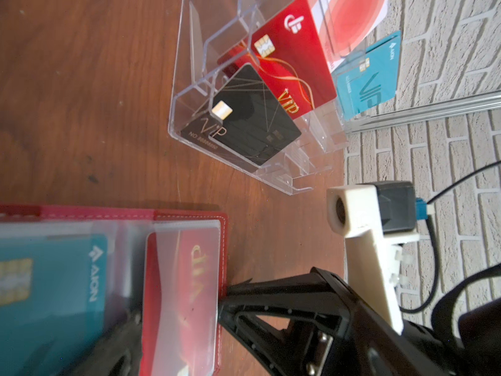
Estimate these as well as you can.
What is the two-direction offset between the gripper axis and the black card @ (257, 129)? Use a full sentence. The alignment correction needed for the black card @ (257, 129) in the tool frame is 0.3in to the right and 2.4in up.
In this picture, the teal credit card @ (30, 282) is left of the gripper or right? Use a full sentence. To line up with the teal credit card @ (30, 282), the gripper must shift left.
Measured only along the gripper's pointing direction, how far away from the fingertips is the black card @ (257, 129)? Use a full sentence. For the fingertips to be even with the black card @ (257, 129), the arm must advance 3.4in.
